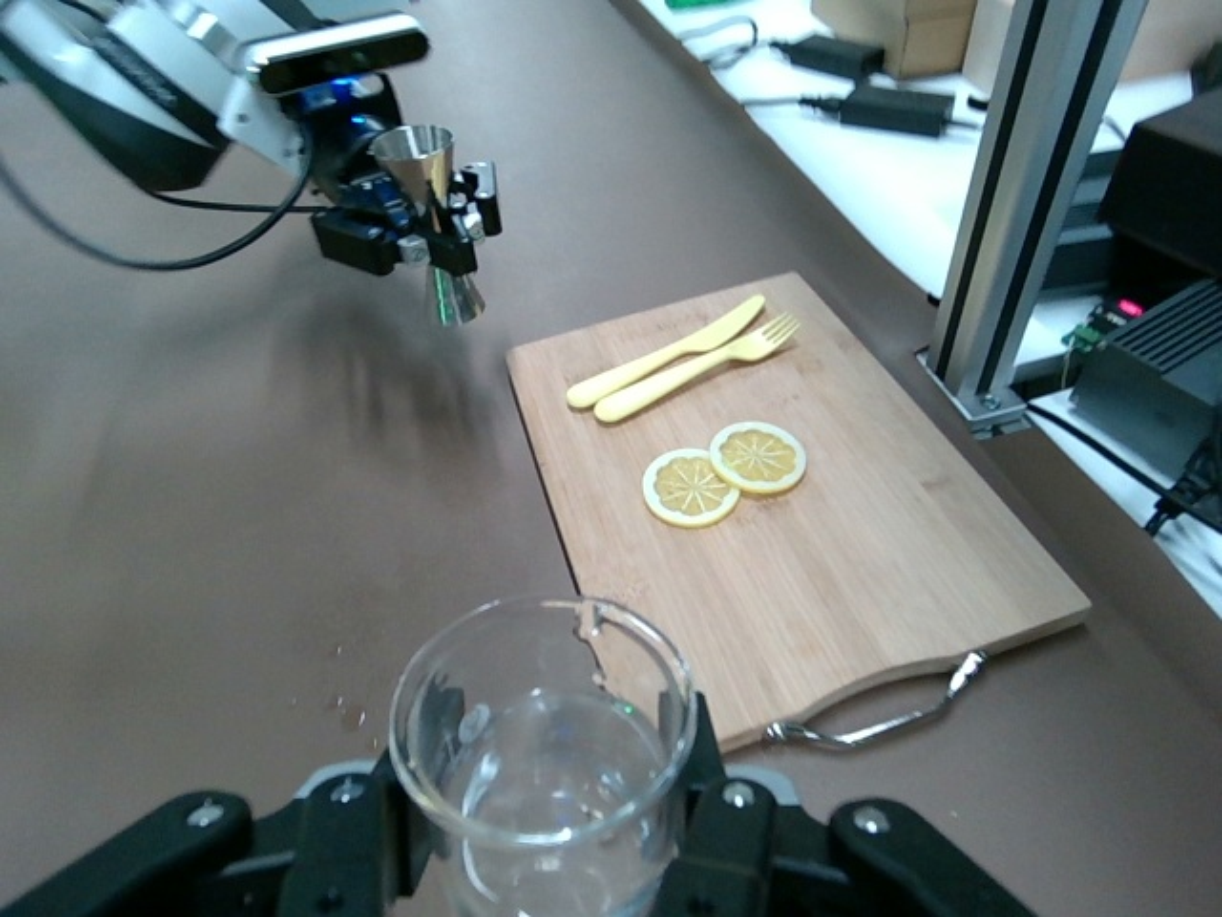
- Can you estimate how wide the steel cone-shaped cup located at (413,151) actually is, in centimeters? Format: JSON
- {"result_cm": 4.3}
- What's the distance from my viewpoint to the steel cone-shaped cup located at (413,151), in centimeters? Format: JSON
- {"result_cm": 43.2}
